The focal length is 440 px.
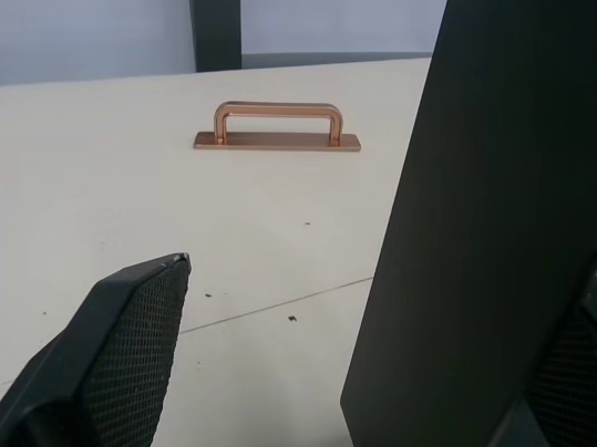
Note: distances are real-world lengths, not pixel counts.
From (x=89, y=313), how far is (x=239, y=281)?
14.9 centimetres

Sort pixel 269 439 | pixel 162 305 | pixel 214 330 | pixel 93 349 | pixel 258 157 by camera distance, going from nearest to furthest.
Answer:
pixel 93 349 → pixel 162 305 → pixel 269 439 → pixel 214 330 → pixel 258 157

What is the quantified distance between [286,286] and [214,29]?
0.544m

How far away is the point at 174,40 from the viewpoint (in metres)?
0.654

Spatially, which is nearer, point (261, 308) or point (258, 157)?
point (261, 308)

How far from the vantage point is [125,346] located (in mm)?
68

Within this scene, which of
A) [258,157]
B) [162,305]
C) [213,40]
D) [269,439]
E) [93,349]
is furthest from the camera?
[213,40]

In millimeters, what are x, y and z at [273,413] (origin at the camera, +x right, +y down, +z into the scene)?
(-9, 68, 155)

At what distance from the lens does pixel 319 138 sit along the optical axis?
364 mm

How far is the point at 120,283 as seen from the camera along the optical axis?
75 mm

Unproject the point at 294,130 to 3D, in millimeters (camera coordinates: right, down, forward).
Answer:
(-4, -81, 378)

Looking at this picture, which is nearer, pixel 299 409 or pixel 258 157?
pixel 299 409

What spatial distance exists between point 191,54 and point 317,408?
634 millimetres

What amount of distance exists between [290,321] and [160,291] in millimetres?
118

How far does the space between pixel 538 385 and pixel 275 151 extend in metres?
0.297

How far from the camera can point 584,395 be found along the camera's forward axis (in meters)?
0.068

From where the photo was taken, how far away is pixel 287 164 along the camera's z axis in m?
0.333

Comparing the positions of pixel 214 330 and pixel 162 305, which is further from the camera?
pixel 214 330

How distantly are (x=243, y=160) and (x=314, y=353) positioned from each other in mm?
191

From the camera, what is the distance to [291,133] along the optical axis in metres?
0.373

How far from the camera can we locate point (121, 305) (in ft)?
0.226

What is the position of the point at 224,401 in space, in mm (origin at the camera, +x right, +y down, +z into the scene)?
(-27, 65, 159)

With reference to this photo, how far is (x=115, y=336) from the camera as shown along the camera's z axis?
6.5 cm
